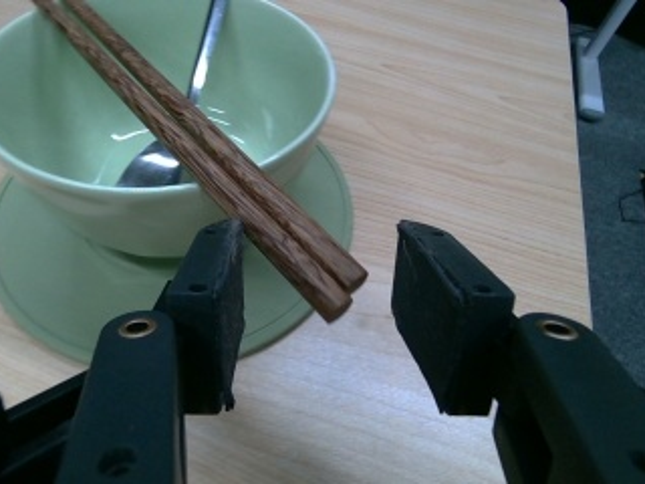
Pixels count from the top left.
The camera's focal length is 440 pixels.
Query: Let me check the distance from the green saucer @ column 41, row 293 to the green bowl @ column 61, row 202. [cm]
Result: They're about 6.1 cm apart.
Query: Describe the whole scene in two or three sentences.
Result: A pale green bowl sits on a matching green saucer or mat on a light wood-grain table, with a metal spoon inside it and a pair of brown wooden chopsticks laid across its rim. The open black jaws of a gripper are in the foreground, near the ends of the chopsticks. Dark grey flooring is visible beyond the table's edge on the right.
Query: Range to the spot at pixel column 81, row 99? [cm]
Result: I'd estimate 17.7 cm.
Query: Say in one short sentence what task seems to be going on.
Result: The gripper seems to be reaching to pick up the chopsticks or put them down.
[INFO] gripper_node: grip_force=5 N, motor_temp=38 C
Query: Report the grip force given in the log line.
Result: 5 N
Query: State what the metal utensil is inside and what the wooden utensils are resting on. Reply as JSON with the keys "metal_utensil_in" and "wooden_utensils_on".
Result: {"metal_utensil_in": "green bowl", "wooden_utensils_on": "rim of the green bowl"}
